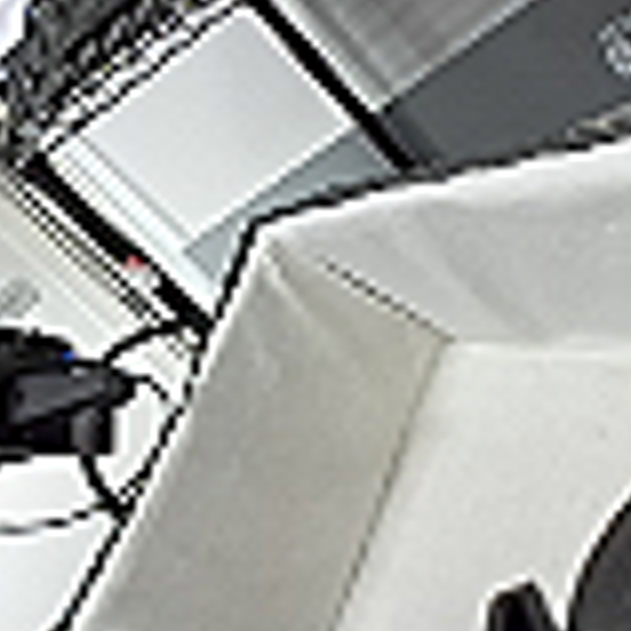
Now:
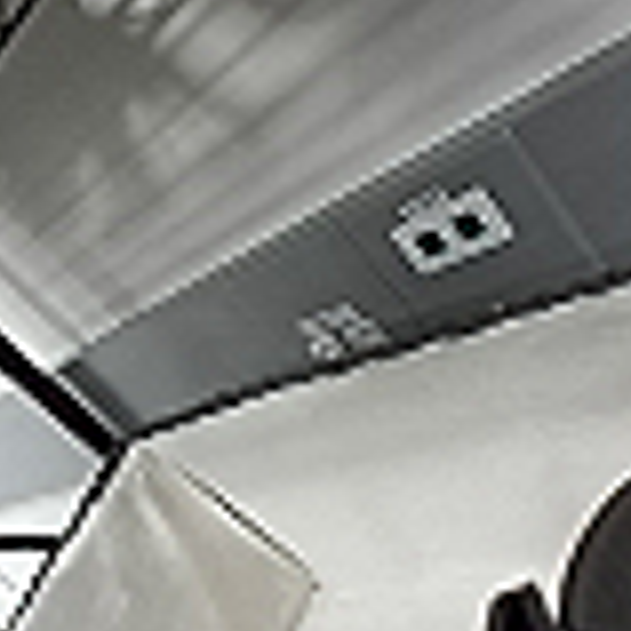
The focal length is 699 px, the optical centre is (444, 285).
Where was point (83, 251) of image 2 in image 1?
[410, 4]
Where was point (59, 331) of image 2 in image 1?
[377, 85]
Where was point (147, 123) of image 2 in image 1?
out of view
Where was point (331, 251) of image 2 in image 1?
out of view
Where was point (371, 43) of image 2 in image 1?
out of view
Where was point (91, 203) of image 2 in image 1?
out of view
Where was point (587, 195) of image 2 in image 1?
out of view
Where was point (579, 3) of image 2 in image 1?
out of view
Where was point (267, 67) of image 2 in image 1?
out of view
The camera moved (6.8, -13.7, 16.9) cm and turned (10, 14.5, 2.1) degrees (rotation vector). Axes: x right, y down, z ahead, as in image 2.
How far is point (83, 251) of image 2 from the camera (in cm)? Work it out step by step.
In image 1: (410, 4)
Lens distortion: small
Without the rotation = (410, 4) rotated by (-10, -14.5, -2.1) degrees = (225, 133)
Disparity in x = 225 − 83 = 142 px
Pixels from centre = 225 − 444 = -219 px
Depth = (focal length × move right − pixels from centre × move ahead) ÷ disparity = (699 × 6.8 − (-219) × 16.9) ÷ 142 = (4753.2 − (-3701.1)) ÷ 142 = 8454.3 ÷ 142 = 59.5 cm
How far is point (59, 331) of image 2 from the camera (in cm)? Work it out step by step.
In image 1: (377, 85)
Lens distortion: small
Without the rotation = (377, 85) rotated by (-10, -14.5, -2.1) degrees = (190, 211)
Disparity in x = 190 − 59 = 131 px
Pixels from centre = 190 − 444 = -254 px
Depth = (focal length × move right − pixels from centre × move ahead) ÷ disparity = (699 × 6.8 − (-254) × 16.9) ÷ 131 = (4753.2 − (-4292.6)) ÷ 131 = 9045.8 ÷ 131 = 69.1 cm
